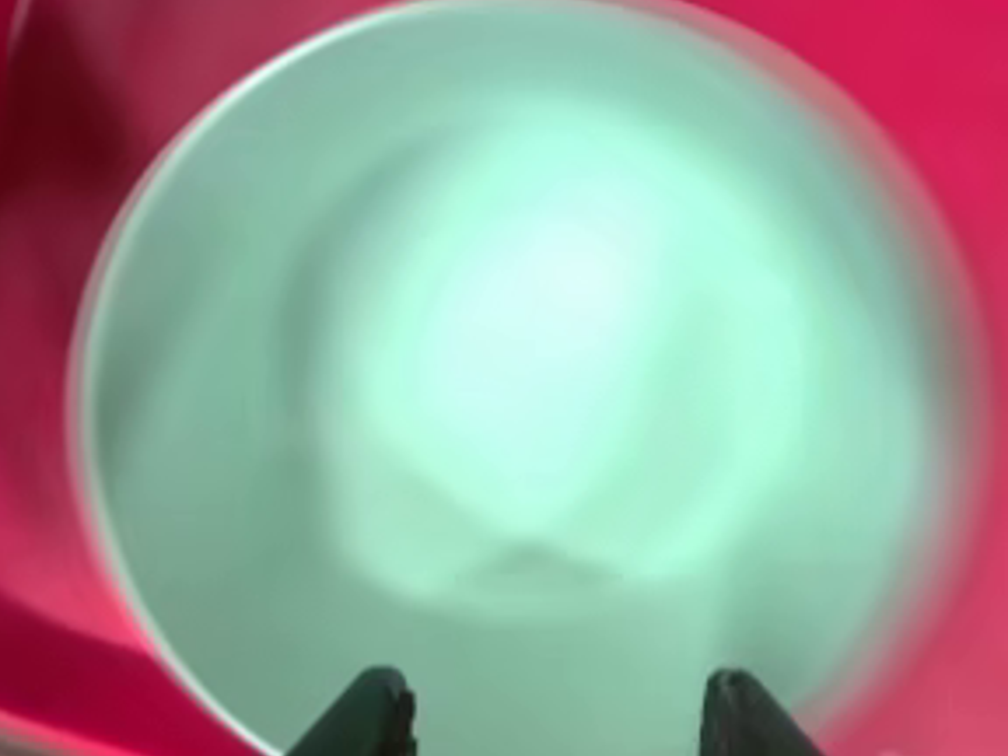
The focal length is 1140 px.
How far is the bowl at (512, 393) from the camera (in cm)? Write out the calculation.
True span: about 14.2 cm
Opposite edges: (260, 748), (769, 70)
Span in pixels = sqrt((769 - 260)^2 + (748 - 70)^2) = 848 px
Distance = focal length * true span / span in pixels = 1140 * 14.2 / 848 = 19.1 cm
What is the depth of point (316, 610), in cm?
20.3
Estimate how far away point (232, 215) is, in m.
0.19
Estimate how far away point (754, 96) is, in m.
0.20
